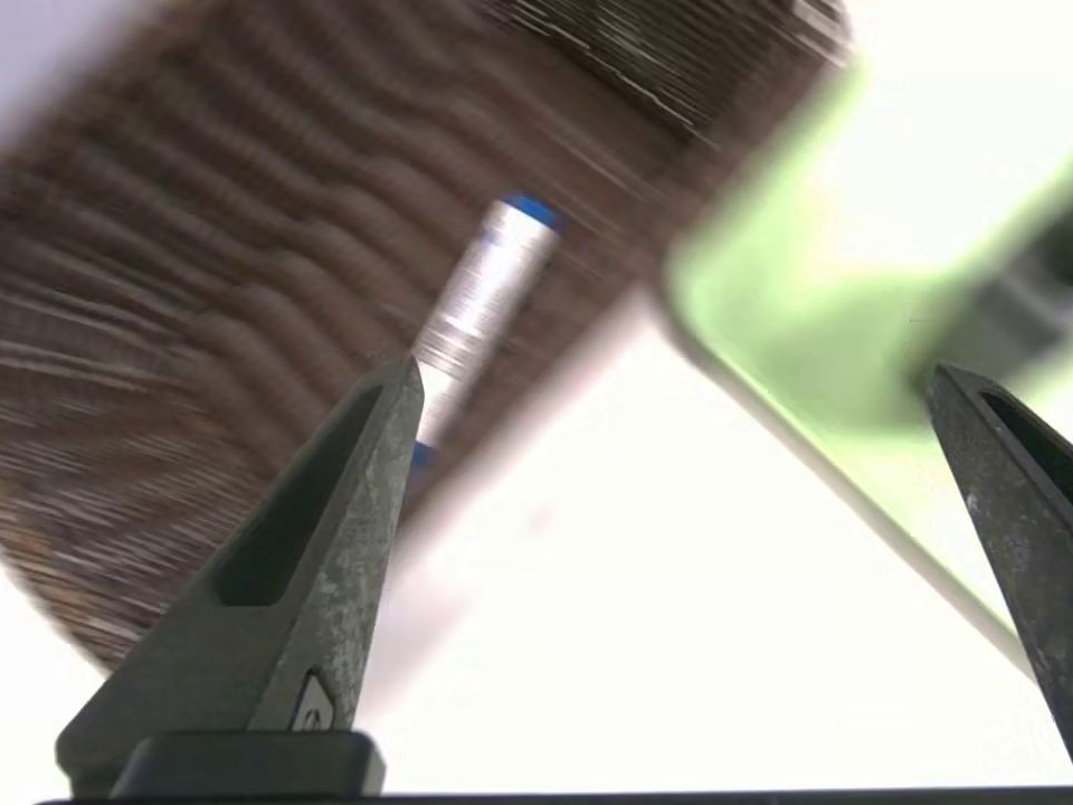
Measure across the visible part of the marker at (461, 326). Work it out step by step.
Real size ~ 3.1 cm
Endpoints: (433, 310), (493, 345)
Size in pixels = sqrt((493 - 433)**2 + (345 - 310)**2) = 69 px
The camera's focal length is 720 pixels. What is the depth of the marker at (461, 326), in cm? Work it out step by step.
Distance from the camera = focal length * real size / size in pixels = 720 * 3.1 / 69 = 32.3 cm
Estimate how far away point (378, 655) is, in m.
0.290
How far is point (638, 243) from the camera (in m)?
0.202
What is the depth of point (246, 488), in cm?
29.6
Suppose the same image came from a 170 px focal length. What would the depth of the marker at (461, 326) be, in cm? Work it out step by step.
Distance from the camera = focal length * real size / size in pixels = 170 * 3.1 / 69 = 7.6 cm
